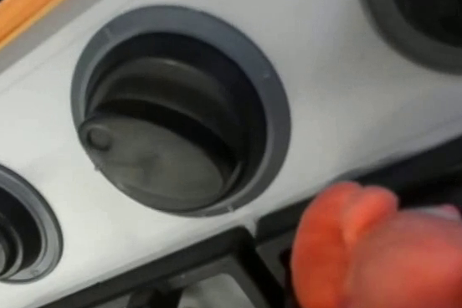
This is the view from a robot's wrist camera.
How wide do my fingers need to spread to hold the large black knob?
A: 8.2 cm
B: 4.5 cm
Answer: B
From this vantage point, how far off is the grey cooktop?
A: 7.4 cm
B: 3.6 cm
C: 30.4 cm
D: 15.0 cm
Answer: D
